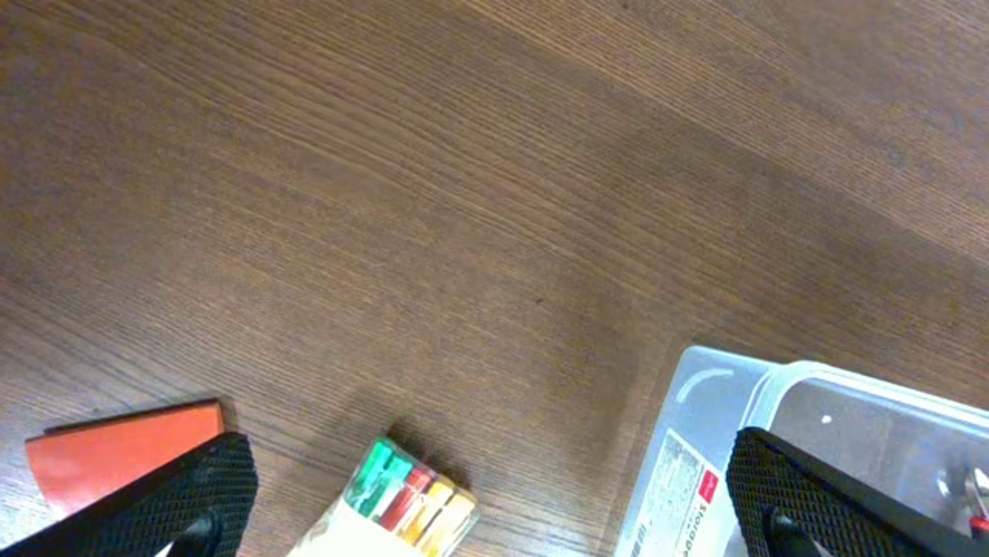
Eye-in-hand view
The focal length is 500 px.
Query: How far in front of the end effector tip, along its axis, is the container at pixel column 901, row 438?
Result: 16.8 centimetres
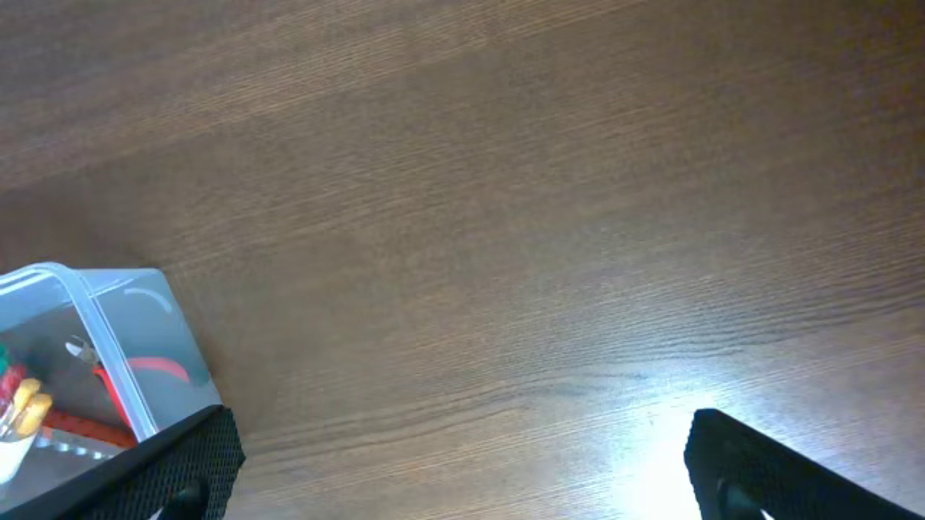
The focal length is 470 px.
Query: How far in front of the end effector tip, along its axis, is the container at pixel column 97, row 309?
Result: 16.1 centimetres
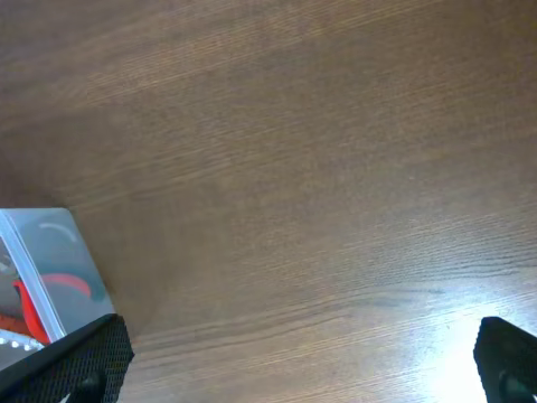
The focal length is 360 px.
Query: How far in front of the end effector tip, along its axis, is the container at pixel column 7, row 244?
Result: 15.7 centimetres
